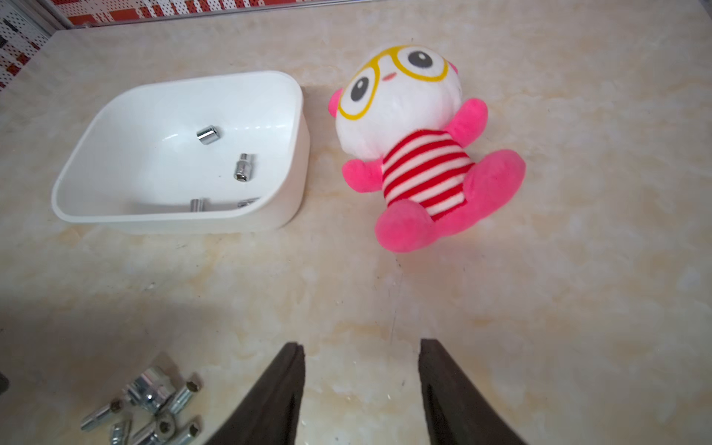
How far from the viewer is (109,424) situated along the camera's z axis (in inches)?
8.49

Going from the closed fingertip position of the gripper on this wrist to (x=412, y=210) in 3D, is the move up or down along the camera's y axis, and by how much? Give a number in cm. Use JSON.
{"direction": "up", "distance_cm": 5.7}

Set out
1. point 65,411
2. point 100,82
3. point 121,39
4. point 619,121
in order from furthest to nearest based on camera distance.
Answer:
point 121,39 → point 100,82 → point 619,121 → point 65,411

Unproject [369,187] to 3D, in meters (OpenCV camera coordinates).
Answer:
(0.012, -0.027, 0.229)

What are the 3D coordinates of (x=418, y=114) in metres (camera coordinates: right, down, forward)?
(0.050, -0.079, 0.203)

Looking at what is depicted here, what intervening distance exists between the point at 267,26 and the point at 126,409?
1.705ft

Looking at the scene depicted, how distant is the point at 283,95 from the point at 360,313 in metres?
0.235

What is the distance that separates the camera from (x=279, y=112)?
0.305 m

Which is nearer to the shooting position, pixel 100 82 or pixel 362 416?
pixel 362 416

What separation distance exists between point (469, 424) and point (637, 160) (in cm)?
33.2

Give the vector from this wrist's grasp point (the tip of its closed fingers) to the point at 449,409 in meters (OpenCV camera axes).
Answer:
(0.024, -0.002, -0.028)

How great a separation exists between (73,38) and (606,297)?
0.948m

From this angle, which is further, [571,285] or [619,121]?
[619,121]

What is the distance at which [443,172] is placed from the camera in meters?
0.195

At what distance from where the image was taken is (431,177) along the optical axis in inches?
7.73

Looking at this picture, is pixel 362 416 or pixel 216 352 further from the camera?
pixel 216 352

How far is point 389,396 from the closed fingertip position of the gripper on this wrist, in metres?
0.132

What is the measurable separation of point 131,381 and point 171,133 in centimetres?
27.5

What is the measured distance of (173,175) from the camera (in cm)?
31.8

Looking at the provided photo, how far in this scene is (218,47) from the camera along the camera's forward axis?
1.413 ft

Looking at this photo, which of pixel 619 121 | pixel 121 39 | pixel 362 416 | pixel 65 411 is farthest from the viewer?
pixel 121 39

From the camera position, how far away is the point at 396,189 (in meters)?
0.206

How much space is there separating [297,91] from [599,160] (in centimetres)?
31.3

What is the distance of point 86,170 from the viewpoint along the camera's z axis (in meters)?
0.268

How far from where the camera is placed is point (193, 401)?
0.214 meters

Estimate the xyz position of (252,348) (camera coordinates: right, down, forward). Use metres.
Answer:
(-0.094, 0.109, 0.225)

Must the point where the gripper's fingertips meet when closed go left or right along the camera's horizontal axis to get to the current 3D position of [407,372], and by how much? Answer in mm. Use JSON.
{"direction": "right", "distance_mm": 40}
